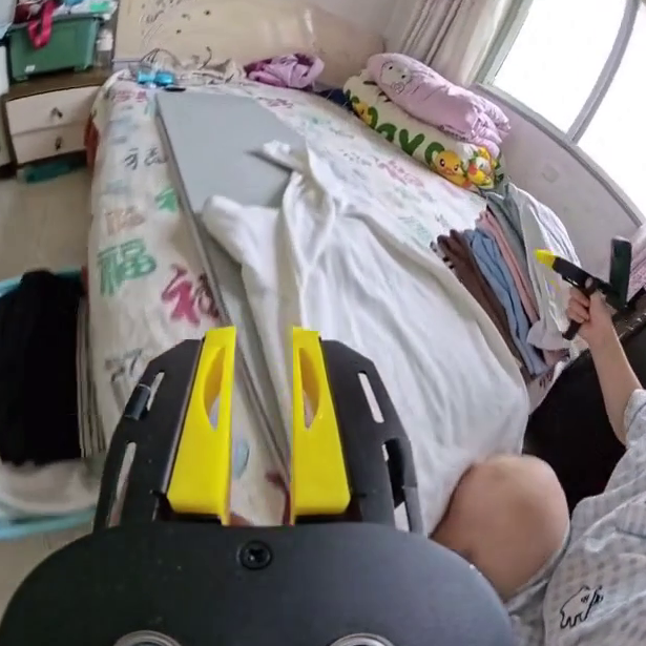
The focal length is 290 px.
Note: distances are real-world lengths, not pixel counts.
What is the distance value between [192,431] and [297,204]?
575 millimetres

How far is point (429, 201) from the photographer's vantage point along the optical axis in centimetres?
98.6

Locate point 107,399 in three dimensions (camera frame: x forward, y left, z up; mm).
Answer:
(277, 249, -93)

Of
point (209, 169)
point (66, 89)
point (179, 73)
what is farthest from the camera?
point (179, 73)

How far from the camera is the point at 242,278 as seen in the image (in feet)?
1.379

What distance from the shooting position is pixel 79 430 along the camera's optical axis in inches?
15.33

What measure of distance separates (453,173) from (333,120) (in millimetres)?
658

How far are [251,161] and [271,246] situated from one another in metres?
0.368

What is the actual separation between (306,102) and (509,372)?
65.43 inches

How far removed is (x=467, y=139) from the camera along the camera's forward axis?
121.9cm

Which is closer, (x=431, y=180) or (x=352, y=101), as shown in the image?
(x=431, y=180)

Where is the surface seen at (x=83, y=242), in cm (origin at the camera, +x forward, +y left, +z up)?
(89.0, 94.2, 33.3)

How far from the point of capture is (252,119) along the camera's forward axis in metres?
0.923

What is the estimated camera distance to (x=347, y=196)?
0.681 meters

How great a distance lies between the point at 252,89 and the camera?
1.289 m

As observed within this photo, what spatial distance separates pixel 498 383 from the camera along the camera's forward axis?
50.7cm

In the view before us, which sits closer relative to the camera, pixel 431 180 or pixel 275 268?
pixel 275 268

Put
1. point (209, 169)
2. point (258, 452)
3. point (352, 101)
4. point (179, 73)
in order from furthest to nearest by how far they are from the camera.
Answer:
point (352, 101) → point (179, 73) → point (209, 169) → point (258, 452)

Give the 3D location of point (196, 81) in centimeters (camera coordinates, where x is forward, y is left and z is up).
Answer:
(111.5, 58.5, 125.9)

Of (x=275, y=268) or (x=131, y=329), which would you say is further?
(x=275, y=268)

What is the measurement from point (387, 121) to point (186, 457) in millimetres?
1844

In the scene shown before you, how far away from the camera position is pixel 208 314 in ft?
1.211

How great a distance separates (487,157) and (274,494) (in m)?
1.776
